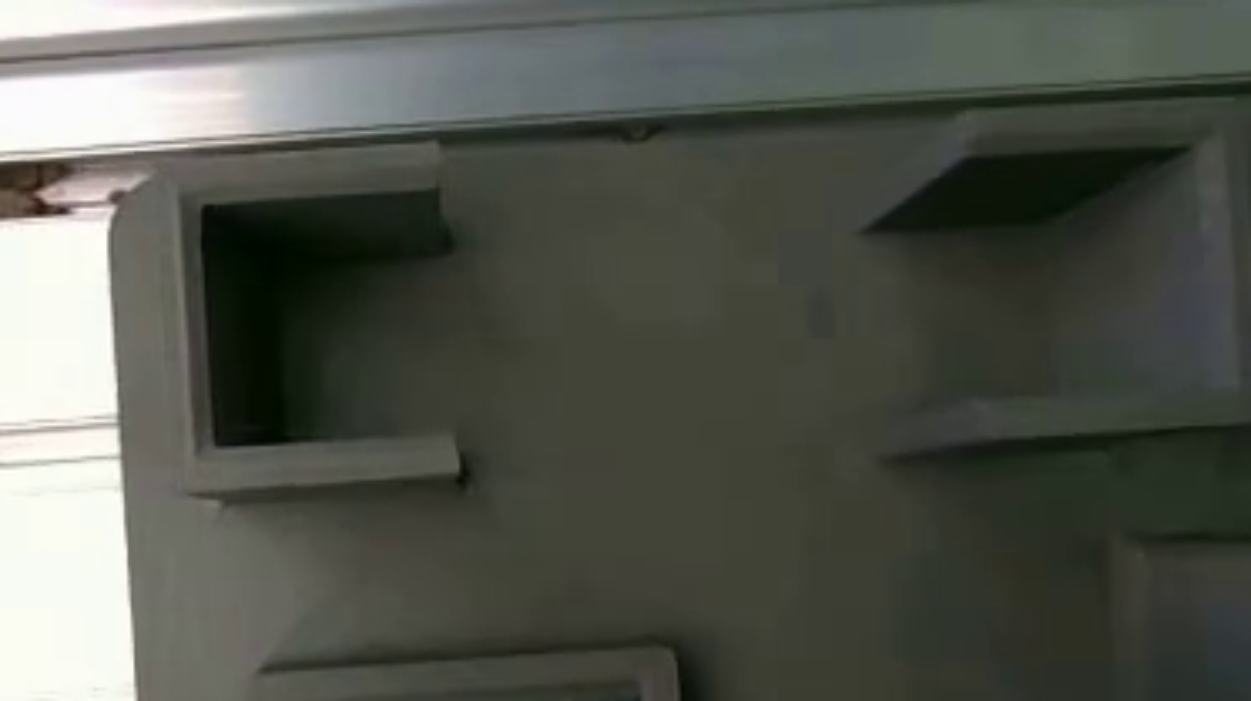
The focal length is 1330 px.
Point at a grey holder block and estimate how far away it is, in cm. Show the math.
Location: (249, 233)
Endpoints: (277, 159), (301, 490)
Span in the image = √((301 - 277)² + (490 - 159)²) = 332 px
Physical span ≈ 3.8 cm
Distance = focal length × physical span / span in the image = 1330 × 3.8 / 332 = 15.2 cm
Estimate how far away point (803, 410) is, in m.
0.189
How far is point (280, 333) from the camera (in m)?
0.189
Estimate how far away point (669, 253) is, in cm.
19.0
